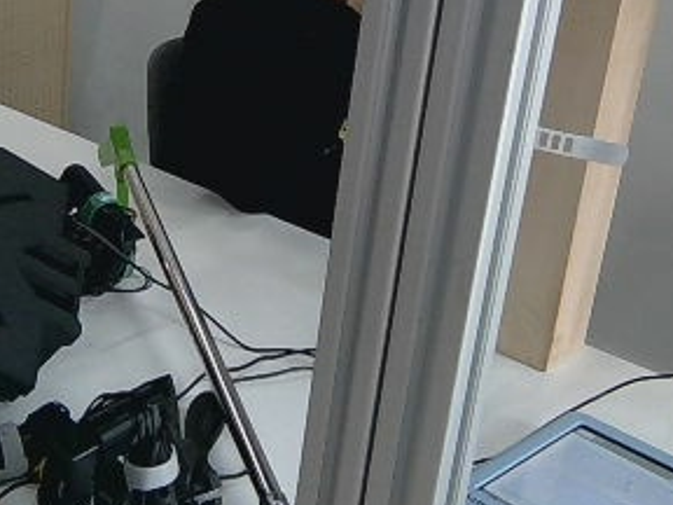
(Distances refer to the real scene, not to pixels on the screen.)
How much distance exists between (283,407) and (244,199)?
47.0cm

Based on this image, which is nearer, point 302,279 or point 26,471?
point 26,471

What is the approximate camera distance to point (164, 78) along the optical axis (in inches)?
63.27

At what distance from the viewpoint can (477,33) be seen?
0.36 meters

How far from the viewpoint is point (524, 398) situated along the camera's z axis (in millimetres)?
1052

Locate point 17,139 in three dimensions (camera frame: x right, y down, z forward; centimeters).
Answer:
(-44.5, -15.7, 147.6)

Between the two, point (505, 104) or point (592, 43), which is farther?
point (592, 43)

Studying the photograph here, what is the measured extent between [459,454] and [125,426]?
351 mm

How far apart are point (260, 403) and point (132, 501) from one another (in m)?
0.24

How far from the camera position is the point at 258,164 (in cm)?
138.0

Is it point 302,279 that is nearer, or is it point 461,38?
point 461,38

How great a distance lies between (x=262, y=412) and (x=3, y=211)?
0.937 ft

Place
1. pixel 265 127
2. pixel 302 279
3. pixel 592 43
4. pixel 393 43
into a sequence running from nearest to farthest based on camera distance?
pixel 393 43 → pixel 592 43 → pixel 302 279 → pixel 265 127

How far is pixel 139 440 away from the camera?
73.2cm

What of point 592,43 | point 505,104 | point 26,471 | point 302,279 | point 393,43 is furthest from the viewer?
point 302,279

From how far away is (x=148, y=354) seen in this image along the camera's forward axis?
3.348 ft

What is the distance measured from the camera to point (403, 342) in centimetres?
40.6

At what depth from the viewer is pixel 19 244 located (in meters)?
0.89

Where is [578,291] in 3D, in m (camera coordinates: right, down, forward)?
(0.238, 0.037, 1.095)

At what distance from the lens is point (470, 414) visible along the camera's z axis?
421mm

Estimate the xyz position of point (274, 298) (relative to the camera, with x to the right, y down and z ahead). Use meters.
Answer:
(-0.067, 0.049, 1.171)

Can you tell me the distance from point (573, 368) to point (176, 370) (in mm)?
399

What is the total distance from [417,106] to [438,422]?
0.12 m
